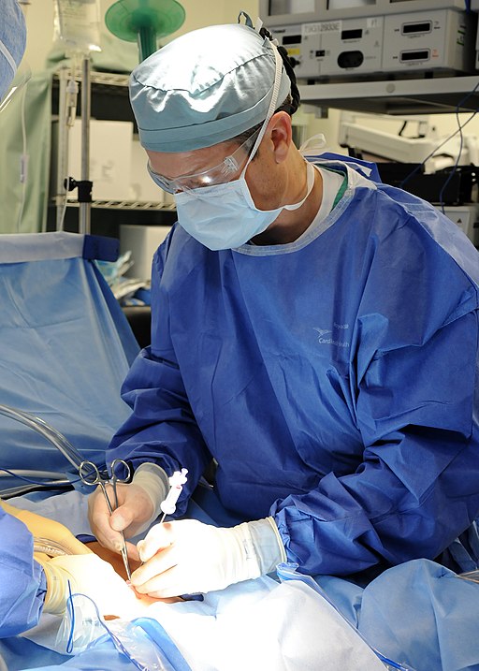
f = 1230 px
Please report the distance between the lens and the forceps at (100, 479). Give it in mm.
1615
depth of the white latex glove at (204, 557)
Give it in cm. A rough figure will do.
151
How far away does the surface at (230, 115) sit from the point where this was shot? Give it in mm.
1561
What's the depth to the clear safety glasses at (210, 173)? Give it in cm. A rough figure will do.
159
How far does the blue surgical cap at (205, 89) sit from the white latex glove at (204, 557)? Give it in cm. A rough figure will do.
58
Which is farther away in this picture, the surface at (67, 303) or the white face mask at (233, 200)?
surface at (67, 303)
